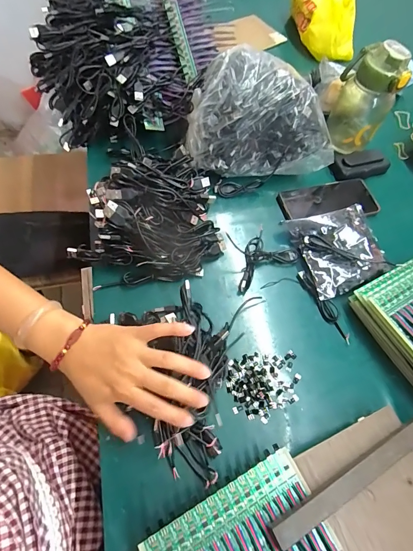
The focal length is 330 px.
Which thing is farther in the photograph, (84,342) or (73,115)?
(73,115)

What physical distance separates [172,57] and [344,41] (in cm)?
41.6

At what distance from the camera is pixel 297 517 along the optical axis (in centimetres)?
30.3

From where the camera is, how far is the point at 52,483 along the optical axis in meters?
0.39

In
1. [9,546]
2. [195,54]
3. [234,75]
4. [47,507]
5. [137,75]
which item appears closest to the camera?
[9,546]

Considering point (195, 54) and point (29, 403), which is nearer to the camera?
point (29, 403)

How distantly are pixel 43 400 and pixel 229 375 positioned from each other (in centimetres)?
27.6

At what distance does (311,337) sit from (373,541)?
0.714 feet

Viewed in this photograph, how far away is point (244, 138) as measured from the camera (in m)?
0.51

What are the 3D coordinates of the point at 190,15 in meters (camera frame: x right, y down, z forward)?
(-0.029, -0.469, 0.594)

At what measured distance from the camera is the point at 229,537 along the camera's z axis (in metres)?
0.31

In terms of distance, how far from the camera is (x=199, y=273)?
18.26 inches

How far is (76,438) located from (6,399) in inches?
4.62

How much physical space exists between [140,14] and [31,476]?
2.167 ft

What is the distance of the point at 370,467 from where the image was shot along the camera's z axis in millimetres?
331

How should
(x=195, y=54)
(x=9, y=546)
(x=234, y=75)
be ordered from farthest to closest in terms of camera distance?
(x=195, y=54)
(x=234, y=75)
(x=9, y=546)

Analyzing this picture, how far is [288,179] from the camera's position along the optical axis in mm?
560

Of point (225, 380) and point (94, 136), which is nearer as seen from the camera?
point (225, 380)

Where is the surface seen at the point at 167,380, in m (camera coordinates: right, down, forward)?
(-0.040, 0.107, 0.335)

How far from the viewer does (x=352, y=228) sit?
497 millimetres

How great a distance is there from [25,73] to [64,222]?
1.02m

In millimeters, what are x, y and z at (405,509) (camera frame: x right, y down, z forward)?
(203, 239, 336)

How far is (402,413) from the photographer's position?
1.327 feet
